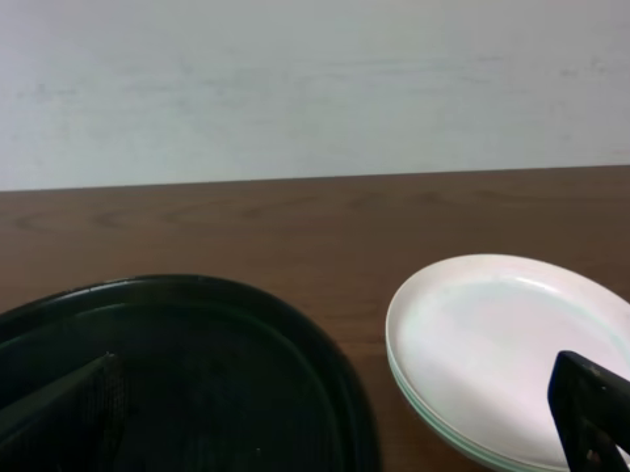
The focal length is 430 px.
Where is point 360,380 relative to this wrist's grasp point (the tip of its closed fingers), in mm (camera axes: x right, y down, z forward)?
(29, 68, 206)

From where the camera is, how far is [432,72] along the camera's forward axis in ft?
1.735

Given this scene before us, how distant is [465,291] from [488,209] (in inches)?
7.25

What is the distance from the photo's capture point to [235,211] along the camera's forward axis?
544 millimetres

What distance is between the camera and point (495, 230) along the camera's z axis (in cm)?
45.6

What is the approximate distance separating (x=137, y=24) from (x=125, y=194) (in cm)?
22.8

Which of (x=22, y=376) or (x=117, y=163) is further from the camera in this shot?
(x=117, y=163)

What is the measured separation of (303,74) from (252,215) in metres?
0.193

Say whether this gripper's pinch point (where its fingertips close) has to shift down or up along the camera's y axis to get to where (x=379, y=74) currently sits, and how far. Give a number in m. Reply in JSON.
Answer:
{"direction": "up", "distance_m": 0.240}

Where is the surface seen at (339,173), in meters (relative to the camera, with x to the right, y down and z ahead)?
(0.036, -0.089, 0.610)

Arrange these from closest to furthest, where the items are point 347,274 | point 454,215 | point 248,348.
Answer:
point 248,348, point 347,274, point 454,215

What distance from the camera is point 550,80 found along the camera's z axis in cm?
52.2

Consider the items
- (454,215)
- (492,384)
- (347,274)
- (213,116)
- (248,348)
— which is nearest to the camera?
(492,384)

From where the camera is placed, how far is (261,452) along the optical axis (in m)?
0.260

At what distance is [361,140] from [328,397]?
1.259 ft

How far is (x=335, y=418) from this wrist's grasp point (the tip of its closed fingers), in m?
0.197

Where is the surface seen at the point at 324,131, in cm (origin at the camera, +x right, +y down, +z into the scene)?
(1.4, -14.2, 57.9)

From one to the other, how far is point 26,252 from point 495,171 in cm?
60.2

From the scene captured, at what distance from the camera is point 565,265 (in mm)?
393

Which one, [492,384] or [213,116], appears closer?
[492,384]

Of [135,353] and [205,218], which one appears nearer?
[135,353]

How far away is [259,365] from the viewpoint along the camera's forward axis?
0.320 meters

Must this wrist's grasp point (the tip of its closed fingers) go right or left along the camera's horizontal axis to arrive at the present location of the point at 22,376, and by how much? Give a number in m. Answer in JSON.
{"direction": "left", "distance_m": 0.226}

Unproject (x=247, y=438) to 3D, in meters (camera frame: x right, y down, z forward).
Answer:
(-0.042, 0.128, 0.270)

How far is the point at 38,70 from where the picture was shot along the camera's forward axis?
22.35 inches

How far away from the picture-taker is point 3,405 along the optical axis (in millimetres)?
310

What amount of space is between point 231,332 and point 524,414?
222 millimetres
